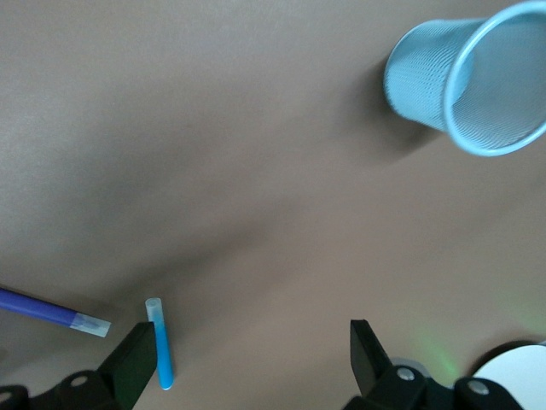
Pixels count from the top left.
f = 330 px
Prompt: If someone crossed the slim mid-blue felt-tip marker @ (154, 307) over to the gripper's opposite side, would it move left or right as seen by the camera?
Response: Right.

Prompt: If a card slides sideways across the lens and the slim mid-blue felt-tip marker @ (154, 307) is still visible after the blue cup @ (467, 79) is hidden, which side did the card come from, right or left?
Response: Right.

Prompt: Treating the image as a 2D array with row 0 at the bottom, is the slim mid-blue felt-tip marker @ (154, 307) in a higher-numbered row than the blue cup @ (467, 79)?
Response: No.

